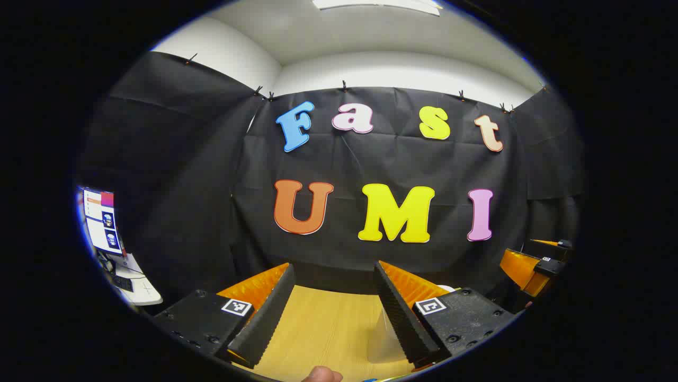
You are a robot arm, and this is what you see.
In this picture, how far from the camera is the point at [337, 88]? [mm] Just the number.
814
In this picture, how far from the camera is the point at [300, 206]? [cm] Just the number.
76.4
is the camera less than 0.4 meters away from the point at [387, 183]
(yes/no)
no
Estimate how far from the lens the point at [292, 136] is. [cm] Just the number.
80.0
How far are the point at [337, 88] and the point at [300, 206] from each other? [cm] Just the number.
78.2
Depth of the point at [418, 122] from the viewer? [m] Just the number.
0.758
